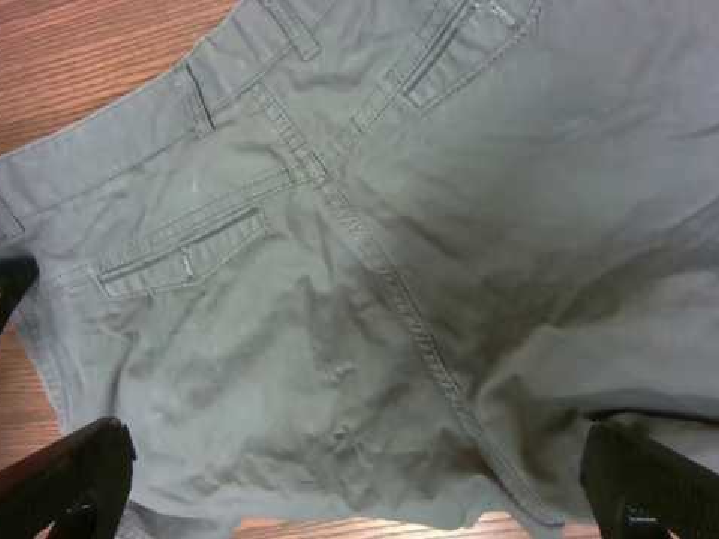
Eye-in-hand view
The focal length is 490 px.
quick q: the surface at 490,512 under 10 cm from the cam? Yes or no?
no
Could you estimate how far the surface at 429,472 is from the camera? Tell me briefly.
Depth: 31.3 cm.
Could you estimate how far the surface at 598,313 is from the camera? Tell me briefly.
About 28.1 cm.
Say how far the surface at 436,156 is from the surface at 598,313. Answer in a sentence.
I get 13.1 cm.
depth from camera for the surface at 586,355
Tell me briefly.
Around 28.1 cm.
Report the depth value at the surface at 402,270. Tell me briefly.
Estimated at 30.7 cm.
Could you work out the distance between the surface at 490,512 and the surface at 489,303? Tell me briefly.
About 14.0 cm, straight-line.
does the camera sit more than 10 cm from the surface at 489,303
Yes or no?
yes
